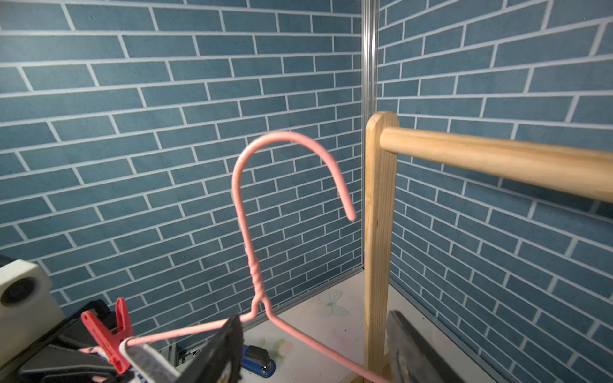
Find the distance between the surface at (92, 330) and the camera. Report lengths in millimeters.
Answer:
Approx. 186 mm
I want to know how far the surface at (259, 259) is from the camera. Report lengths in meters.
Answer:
Approx. 0.696 m
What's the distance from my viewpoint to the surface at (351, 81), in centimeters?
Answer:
Approx. 64.0 cm
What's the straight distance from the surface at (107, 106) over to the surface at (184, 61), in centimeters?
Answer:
Approx. 16.8 cm
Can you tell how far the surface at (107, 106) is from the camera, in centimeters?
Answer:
Approx. 42.0 cm
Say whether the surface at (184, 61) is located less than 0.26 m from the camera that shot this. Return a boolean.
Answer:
False
